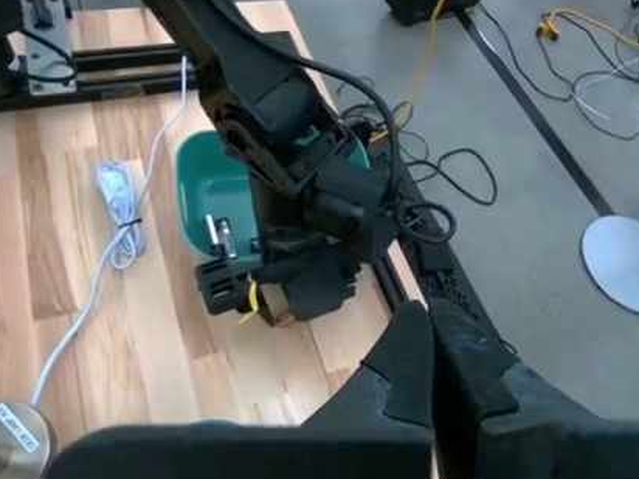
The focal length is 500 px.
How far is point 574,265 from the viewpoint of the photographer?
170.4cm

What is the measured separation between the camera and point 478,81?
215.3 centimetres

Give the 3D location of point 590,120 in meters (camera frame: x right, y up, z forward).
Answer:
(1.210, 0.535, 2.127)

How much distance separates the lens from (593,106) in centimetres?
218.2

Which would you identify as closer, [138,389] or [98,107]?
[138,389]

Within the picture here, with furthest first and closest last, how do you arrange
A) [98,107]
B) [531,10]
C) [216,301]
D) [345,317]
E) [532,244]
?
[531,10] → [532,244] → [98,107] → [345,317] → [216,301]

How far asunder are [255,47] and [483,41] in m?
2.256

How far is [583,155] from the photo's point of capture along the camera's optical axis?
2004mm

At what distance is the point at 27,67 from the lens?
2.172ft

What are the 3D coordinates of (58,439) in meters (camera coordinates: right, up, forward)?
(-0.234, -0.180, 0.475)

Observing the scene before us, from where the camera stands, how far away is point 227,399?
50.9 centimetres

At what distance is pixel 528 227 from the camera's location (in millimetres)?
1769

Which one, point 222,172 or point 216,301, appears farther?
point 222,172

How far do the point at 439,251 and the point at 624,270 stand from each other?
1145mm

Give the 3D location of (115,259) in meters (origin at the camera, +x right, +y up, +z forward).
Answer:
(-0.220, -0.022, 0.571)

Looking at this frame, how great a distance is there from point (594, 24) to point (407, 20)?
1.129 metres

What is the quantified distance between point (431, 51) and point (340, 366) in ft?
6.540

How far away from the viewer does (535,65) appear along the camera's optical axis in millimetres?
2275

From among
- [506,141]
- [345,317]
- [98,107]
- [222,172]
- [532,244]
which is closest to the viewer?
[345,317]

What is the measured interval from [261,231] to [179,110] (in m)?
0.316

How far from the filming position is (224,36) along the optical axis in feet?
1.183

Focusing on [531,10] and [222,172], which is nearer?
[222,172]

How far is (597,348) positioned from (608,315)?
0.140 meters
